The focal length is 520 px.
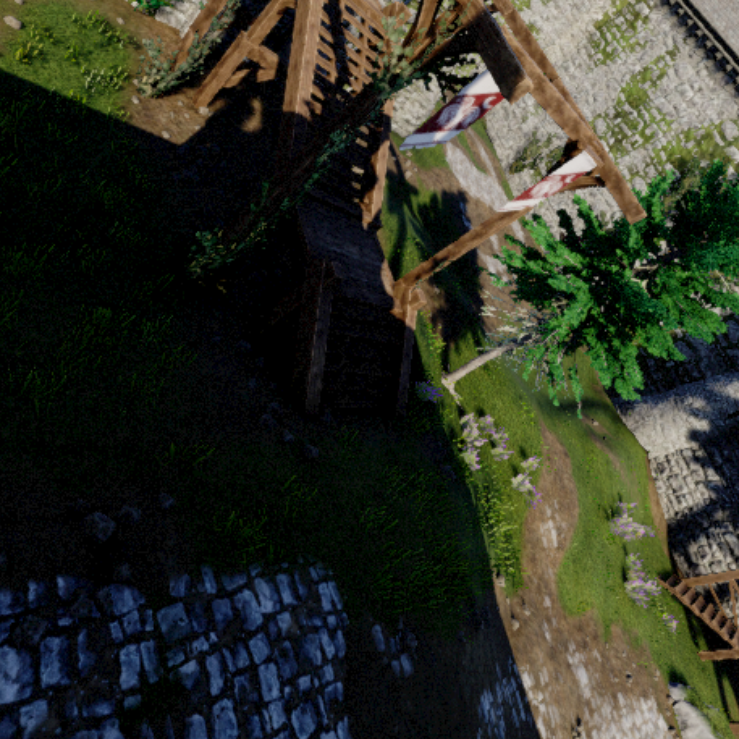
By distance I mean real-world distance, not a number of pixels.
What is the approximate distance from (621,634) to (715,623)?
256 inches

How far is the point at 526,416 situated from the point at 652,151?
2217 centimetres

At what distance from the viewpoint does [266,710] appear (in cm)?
570

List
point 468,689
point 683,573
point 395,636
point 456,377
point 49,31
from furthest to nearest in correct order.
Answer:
point 683,573 > point 456,377 > point 49,31 > point 468,689 > point 395,636

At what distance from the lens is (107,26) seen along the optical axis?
1250 cm

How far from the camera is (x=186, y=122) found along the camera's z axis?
44.4 feet

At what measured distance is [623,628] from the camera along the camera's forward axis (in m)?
19.9

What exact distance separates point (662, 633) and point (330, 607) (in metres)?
20.0

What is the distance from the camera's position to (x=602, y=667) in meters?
17.8

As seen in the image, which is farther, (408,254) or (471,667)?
(408,254)

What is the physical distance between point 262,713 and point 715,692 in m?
24.5

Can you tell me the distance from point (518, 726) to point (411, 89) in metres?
23.1

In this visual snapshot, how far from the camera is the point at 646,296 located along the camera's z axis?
11735mm

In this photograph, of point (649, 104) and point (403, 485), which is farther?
point (649, 104)

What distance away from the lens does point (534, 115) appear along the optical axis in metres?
36.0

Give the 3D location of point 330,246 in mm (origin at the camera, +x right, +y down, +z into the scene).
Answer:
(-933, -2877, 11684)

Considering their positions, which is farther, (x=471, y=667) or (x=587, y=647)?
(x=587, y=647)

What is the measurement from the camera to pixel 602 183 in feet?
37.0

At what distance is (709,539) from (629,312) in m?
18.6

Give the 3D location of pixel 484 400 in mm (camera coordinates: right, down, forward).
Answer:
(3815, 942, 18037)

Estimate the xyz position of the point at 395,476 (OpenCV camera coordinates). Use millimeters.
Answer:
(455, 2014, 10366)

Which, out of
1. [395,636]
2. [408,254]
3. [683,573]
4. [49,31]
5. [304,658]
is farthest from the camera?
[683,573]

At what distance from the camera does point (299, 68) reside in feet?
36.8
